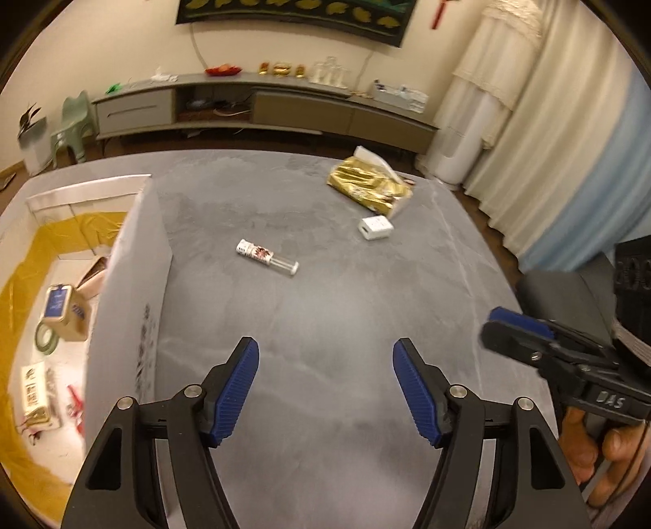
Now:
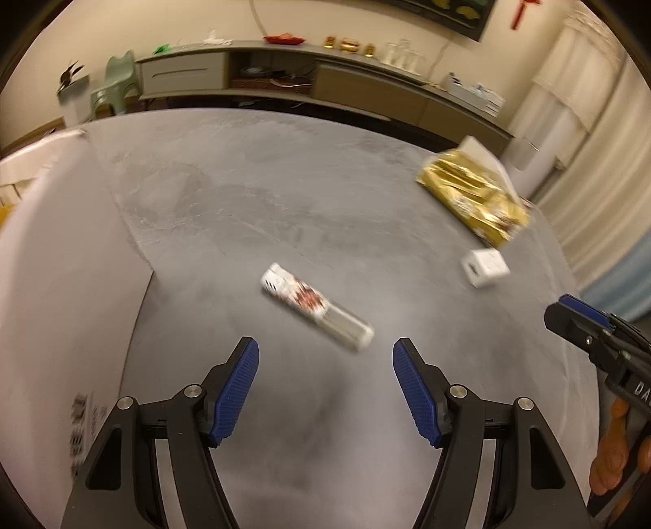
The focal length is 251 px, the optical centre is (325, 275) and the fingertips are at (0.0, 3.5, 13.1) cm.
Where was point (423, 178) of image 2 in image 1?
[330, 180]
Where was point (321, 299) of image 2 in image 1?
[268, 252]
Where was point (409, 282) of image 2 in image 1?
[321, 241]
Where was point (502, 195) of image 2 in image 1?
[387, 180]
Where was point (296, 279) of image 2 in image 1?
[254, 245]
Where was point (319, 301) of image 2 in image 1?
[267, 253]
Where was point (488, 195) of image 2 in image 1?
[377, 182]
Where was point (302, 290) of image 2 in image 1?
[258, 249]
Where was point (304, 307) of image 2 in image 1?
[260, 257]
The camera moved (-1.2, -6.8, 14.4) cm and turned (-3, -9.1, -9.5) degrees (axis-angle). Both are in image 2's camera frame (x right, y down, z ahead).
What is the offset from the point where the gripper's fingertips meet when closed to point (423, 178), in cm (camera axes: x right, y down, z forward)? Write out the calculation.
In image 1: (330, 180)
Lens distortion: too large to triangulate
Depth by eye ≈ 27.0 cm
Right of the camera ≈ 11.9 cm
Down from the camera ≈ -11.8 cm
Offset = (right, down, depth) - fingertips = (11.9, -11.8, 27.0) - (0.0, 3.5, 13.1) = (11.9, -15.3, 13.9) cm
Between the fingers? no
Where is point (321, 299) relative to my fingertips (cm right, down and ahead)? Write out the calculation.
In image 1: (268, 252)
Lens distortion: small
Without the rotation = (268, 252) rotated by (3, 9.1, 9.5) degrees = (314, 234)
Parallax in y = 234 - 299 = -65 px
Pixels from centre = 234 - 275 = -41 px
Depth = (focal length × move down - pixels from centre × move ahead) / parallax = (251 × (-6.8) - (-41) × 14.4) / (-65) = (-1706.8 - (-590.4)) / (-65) = -1116.4 / (-65) = 17.2 cm
Right of the camera = (x - centre x) × depth / focal length = (321 - 325) × 17.2 / 251 = -0.3 cm
Down from the camera = (y - centre y) × depth / focal length = (299 - 275) × 17.2 / 251 = 1.6 cm
Offset = (right, down, depth) - fingertips = (-0.3, 1.6, 17.2) - (0.0, 3.5, 13.1) = (-0.3, -1.9, 4.1) cm
Between the fingers? no
